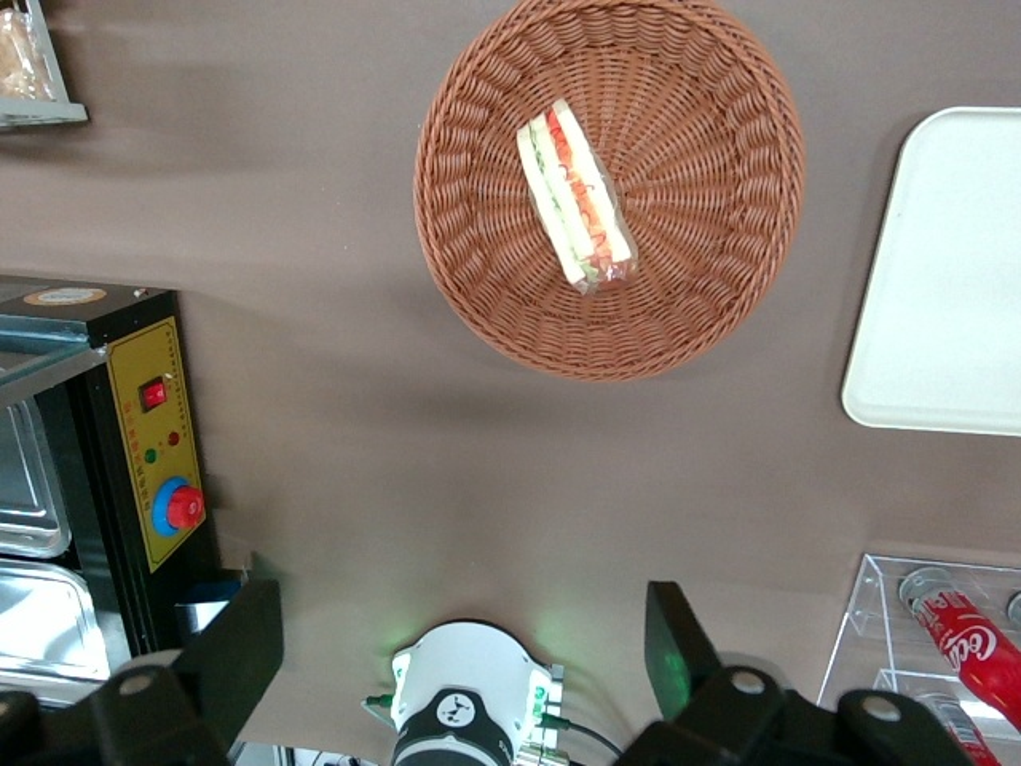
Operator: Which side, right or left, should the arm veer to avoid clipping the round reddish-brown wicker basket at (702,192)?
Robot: left
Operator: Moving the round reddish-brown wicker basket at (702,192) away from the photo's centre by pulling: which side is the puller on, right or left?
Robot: right
